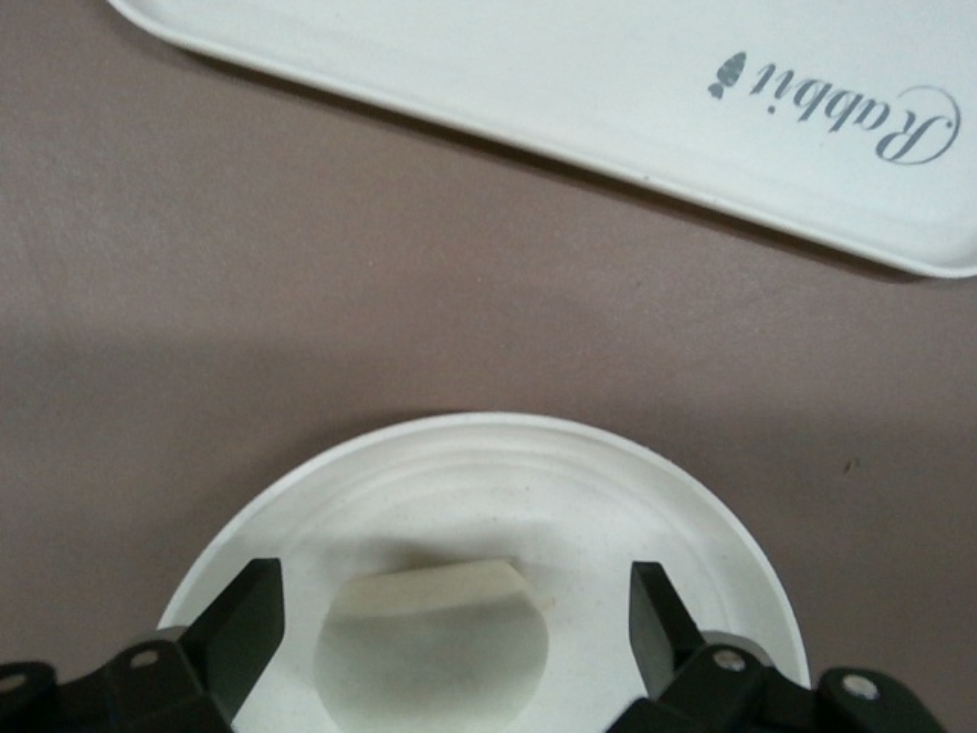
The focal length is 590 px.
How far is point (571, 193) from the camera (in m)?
0.19
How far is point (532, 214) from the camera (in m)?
0.18
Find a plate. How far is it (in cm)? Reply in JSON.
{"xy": [672, 506], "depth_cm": 18.2}
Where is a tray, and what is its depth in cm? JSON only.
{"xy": [611, 78], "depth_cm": 18.1}
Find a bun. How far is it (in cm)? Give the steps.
Position in the image: (435, 593)
Opposite edges: (318, 646), (547, 646)
Size in pixels = 547 - 318 = 229 px
Physical size ~ 6.4 cm
Depth = focal length * physical size / size in pixels = 590 * 6.4 / 229 = 16.5 cm
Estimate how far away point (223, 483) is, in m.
0.18
